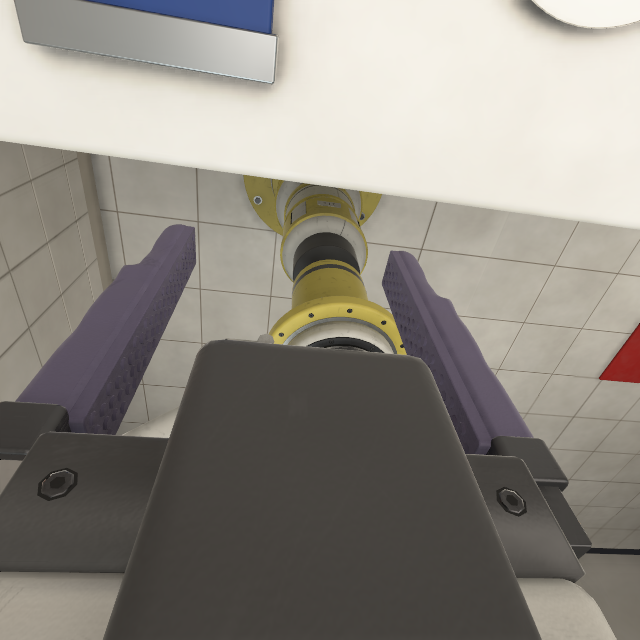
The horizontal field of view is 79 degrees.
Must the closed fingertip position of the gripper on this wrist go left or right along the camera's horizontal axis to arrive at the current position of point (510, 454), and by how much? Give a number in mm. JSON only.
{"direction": "right", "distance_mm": 51}

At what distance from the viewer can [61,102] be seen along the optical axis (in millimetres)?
301

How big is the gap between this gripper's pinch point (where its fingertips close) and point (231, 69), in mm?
193

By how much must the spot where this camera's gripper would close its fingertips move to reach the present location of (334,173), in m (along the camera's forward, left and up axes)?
(0.173, -0.024, 0.101)

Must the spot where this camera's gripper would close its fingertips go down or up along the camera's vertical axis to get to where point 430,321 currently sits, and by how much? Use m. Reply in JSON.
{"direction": "down", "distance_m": 0.028}

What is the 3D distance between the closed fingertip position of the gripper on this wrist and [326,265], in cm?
38.8

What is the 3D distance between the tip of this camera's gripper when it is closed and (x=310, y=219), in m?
0.513

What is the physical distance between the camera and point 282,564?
0.029m

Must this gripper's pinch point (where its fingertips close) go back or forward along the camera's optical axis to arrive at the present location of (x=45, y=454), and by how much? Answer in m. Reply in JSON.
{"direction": "back", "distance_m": 0.109}

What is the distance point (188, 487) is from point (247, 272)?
136.1 cm

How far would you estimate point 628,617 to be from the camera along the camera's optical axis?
2412mm

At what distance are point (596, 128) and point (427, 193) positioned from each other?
14.5 centimetres

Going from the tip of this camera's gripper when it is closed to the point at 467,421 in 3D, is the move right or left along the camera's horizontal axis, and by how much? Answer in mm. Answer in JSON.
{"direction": "right", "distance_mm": 46}

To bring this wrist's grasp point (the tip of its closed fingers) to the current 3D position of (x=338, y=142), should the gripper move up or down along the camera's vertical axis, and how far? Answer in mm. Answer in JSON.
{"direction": "up", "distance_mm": 122}

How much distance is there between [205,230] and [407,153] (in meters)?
1.047

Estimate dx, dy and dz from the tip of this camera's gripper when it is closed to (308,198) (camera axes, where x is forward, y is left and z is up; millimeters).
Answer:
(579, 11, 206)

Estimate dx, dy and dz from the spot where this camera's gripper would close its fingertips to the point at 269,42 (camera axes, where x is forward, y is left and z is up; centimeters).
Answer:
(10.1, 2.4, 16.4)

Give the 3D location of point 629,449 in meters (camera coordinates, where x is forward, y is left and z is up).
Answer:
(2.042, -1.629, -0.682)

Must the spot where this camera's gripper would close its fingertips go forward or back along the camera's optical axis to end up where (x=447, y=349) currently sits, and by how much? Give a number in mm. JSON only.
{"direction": "back", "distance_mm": 54}

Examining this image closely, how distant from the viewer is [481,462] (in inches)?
2.64
